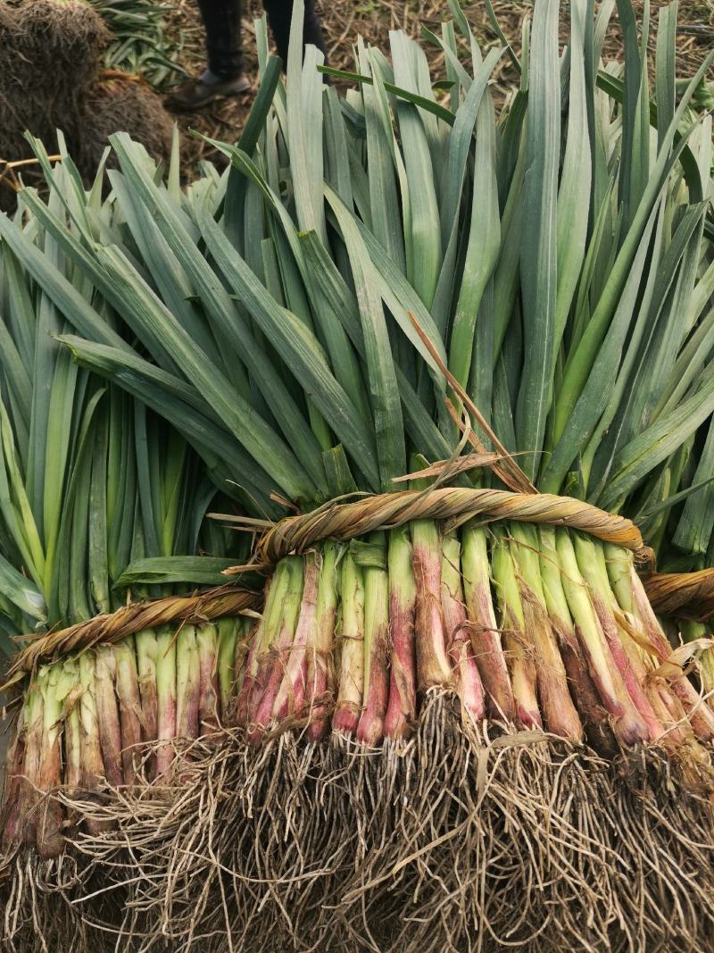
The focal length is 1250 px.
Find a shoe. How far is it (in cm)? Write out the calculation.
Position in the image: (204, 93)
Edges: (166, 102), (250, 81)
Size in the image = sqrt((250 - 166)^2 + (102 - 81)^2) = 87 px
Physical size: about 24.0 cm
Depth = focal length * physical size / size in the image = 1250 * 24.0 / 87 = 344.8 cm
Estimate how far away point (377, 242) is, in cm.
200.6
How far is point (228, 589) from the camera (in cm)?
207.6
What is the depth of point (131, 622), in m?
2.019
